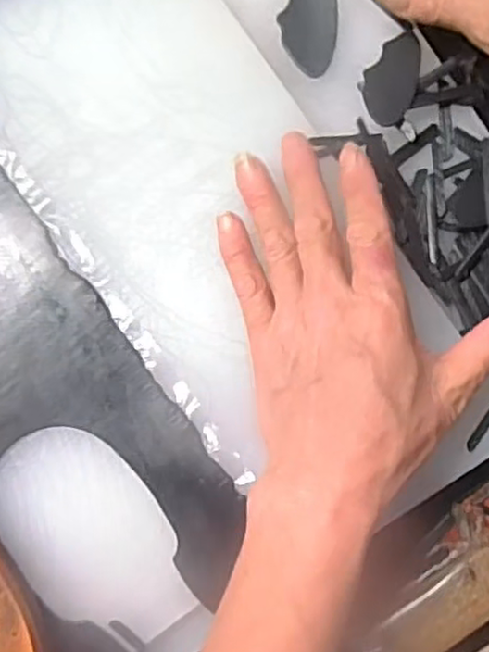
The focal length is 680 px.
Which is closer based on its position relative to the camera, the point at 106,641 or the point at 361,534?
the point at 361,534

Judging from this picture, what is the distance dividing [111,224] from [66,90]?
74 mm

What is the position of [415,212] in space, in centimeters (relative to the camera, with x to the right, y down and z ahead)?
(9.0, -5.9, 35.9)

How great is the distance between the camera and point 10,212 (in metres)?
0.357

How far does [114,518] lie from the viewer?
1.128ft

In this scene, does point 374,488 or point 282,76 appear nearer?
point 374,488

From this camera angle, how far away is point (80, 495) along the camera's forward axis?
346mm

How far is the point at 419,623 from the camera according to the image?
0.351m

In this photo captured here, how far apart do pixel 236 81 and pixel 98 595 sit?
276mm

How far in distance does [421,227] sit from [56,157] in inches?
7.58

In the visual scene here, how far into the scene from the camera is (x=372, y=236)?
0.317 m

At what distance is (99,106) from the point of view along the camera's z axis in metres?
0.363

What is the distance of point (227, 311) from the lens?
0.351 metres

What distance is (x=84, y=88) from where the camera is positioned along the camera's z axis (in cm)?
36.5

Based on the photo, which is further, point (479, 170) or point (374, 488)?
point (479, 170)

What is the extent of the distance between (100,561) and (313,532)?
0.397ft

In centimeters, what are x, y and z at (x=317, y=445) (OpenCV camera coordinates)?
(3.3, 5.4, 30.1)

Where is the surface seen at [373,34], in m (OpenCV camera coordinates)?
(0.069, -0.154, 0.370)

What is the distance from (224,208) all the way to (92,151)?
0.242 feet

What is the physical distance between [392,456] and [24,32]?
285mm

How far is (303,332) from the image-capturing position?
0.313m
